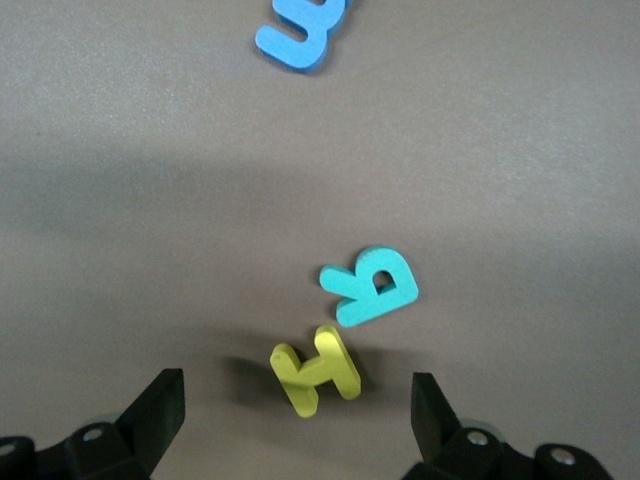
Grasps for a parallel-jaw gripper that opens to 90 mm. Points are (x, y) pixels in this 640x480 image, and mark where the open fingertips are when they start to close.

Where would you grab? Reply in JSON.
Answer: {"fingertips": [[345, 227], [390, 333]]}

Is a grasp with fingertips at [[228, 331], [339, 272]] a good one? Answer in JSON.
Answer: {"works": false, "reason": "misses"}

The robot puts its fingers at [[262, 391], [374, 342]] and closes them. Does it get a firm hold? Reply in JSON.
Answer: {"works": true}

